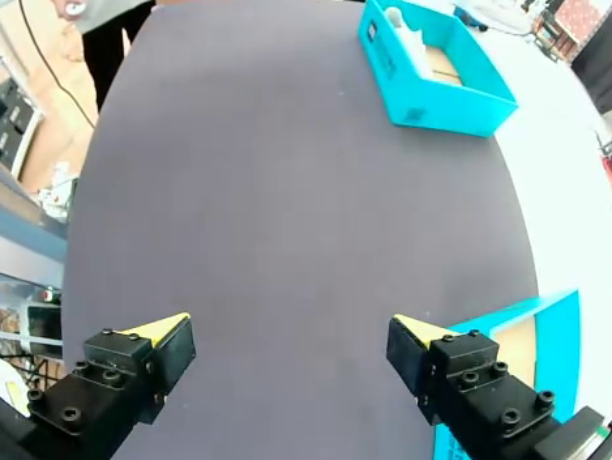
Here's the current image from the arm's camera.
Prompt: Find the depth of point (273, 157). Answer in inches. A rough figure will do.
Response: It's 18 in away.

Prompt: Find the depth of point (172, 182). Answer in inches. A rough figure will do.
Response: It's 17 in away.

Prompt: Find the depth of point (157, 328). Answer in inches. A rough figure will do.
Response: It's 4 in away.

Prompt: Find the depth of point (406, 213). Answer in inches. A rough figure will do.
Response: It's 18 in away.

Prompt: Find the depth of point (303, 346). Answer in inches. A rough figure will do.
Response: It's 15 in away.

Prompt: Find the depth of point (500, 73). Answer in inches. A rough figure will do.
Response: It's 18 in away.

